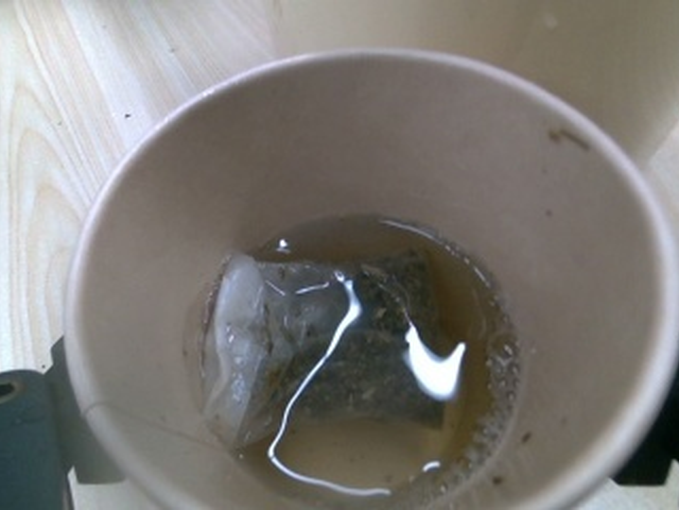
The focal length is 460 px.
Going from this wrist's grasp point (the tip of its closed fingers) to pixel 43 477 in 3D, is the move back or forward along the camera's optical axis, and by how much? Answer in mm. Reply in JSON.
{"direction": "back", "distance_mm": 65}

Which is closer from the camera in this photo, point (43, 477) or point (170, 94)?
point (43, 477)

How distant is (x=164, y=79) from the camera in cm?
21.8

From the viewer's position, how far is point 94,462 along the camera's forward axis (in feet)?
0.194

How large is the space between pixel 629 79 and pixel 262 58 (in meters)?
0.164

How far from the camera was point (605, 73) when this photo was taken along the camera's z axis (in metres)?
0.102

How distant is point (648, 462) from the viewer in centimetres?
7.0

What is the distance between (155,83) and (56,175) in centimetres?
6.5

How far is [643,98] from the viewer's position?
11.2 centimetres

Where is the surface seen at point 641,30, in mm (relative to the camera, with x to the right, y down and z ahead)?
(58, -43, 93)

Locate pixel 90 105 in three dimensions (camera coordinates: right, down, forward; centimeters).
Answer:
(-11.9, -7.2, 21.1)

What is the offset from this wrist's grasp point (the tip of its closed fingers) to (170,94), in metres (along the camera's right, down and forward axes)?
(-0.080, -0.084, 0.097)

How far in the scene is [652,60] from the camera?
101 millimetres

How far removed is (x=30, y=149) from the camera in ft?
0.642

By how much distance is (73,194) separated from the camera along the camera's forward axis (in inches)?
7.02

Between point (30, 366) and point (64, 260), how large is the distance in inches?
1.58

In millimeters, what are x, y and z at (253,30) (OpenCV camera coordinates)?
(-45, -116, 235)

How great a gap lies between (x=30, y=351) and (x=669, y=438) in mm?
163

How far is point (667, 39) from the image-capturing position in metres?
0.097

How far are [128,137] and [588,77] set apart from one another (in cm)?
17.4

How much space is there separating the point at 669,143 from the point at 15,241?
9.60 inches
